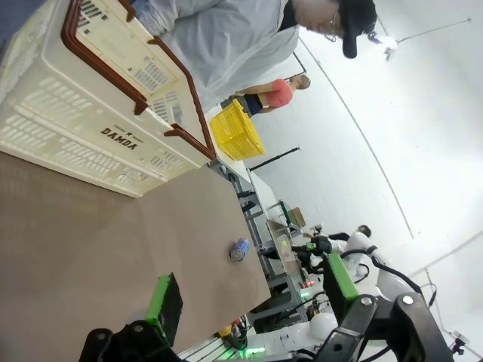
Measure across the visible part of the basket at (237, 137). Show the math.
True size ≈ 32.5 cm
Edge pixels: (223, 110), (247, 157)
Size in the image = √((247 − 223)² + (157 − 110)²) = 53 px
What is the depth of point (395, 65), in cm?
406.0
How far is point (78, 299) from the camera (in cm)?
32.2
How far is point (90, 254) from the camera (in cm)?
38.4
